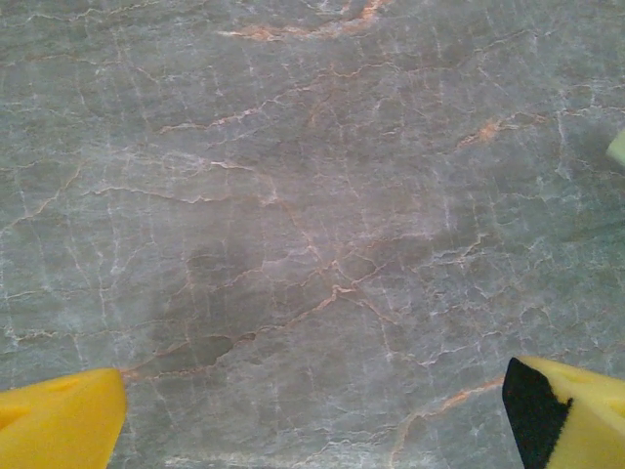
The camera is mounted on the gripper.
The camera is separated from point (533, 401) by 8.2 centimetres.
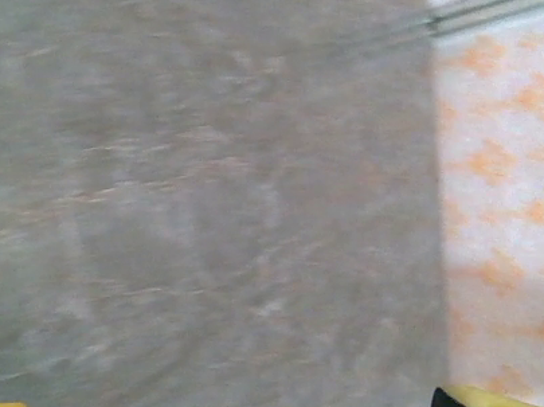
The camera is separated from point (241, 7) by 32.4 centimetres.
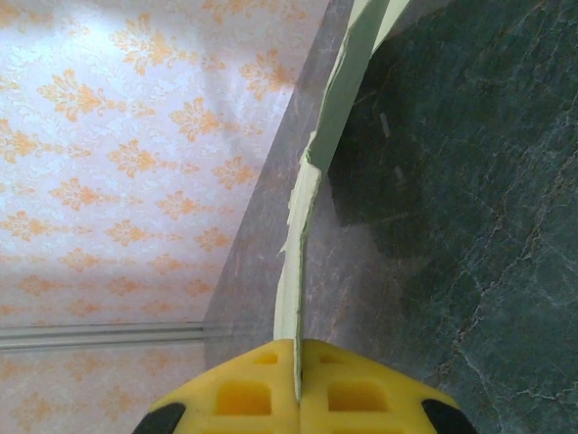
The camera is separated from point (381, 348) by 25.1 centimetres.
